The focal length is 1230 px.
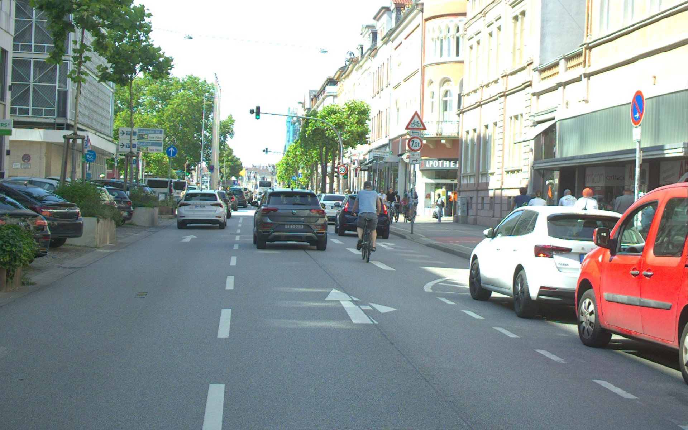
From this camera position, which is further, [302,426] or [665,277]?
[665,277]

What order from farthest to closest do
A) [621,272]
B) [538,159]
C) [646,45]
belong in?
[538,159] → [646,45] → [621,272]

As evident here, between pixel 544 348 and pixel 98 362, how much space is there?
4.69 metres

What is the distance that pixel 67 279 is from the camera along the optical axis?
2040 cm

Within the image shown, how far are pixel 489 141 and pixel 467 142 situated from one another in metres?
17.4

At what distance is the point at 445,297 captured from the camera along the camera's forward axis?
18368 mm

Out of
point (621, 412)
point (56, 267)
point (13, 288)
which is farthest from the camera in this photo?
point (56, 267)

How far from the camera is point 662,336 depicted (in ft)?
36.9

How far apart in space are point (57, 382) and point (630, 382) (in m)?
4.79

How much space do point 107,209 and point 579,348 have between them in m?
19.6

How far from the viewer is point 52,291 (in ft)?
58.9

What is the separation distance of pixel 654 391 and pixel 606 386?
40cm

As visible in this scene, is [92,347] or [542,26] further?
[542,26]

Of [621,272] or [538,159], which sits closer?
[621,272]

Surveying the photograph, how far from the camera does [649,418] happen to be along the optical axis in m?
8.74

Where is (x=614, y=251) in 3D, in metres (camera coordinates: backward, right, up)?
(-12.52, 2.78, -0.42)

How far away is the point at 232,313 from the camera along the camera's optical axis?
14882mm

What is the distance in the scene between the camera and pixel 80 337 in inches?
492

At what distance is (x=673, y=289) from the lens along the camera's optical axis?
10.9 m

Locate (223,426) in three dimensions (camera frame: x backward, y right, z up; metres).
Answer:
(-7.92, -0.76, -1.38)

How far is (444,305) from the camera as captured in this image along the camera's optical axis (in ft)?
55.4

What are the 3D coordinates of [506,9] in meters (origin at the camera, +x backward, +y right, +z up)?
(-56.53, 7.58, 9.21)

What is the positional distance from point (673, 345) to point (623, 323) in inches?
49.5
